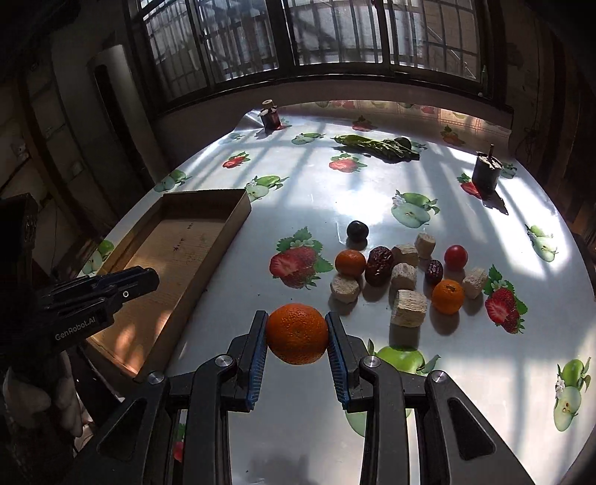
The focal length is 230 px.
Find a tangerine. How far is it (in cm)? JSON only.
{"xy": [297, 333], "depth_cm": 10.1}
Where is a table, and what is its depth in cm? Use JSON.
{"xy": [372, 202], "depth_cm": 32.3}
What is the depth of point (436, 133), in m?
0.48
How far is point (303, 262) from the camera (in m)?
0.27
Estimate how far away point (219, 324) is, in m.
0.23
